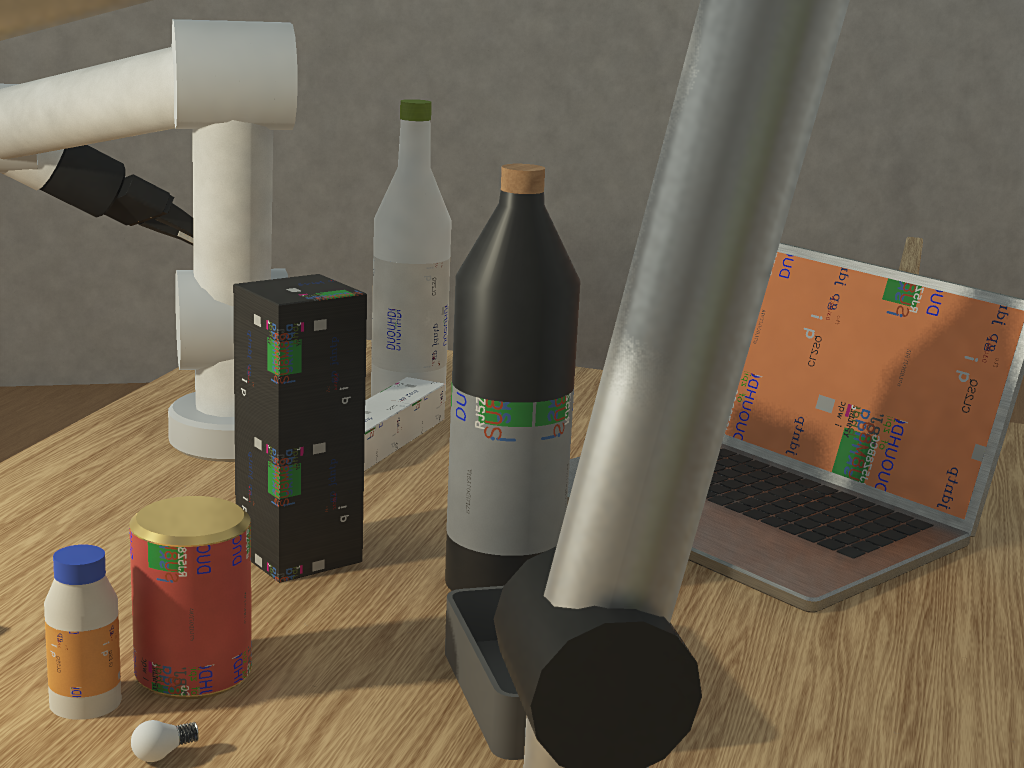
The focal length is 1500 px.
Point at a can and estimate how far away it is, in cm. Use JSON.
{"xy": [191, 596], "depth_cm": 91.4}
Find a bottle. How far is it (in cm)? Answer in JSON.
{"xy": [511, 389], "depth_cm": 103.6}
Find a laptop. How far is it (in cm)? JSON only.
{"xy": [858, 428], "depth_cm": 131.0}
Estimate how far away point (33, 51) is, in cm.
363.9
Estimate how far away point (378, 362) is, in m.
1.496
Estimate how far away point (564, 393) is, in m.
1.056
